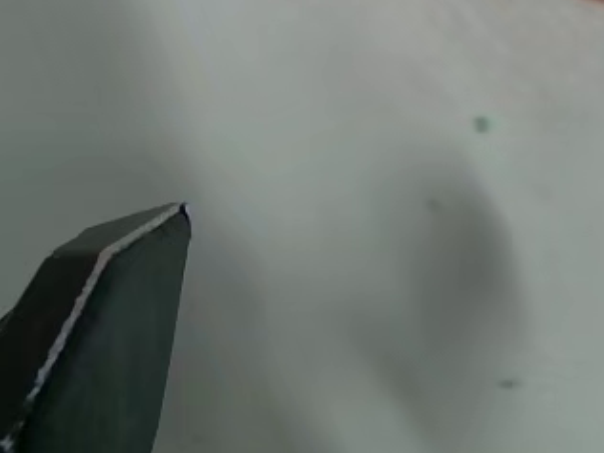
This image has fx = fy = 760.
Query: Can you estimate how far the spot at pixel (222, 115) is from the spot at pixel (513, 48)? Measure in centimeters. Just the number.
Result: 6.3
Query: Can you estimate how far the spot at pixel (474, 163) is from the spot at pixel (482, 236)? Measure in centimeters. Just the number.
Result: 1.4
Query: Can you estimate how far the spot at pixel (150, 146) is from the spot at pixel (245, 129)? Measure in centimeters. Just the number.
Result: 1.6
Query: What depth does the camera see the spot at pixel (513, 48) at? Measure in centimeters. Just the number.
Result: 15.1
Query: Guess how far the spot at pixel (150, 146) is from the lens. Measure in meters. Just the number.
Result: 0.126
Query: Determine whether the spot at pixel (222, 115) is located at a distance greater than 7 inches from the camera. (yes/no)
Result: no
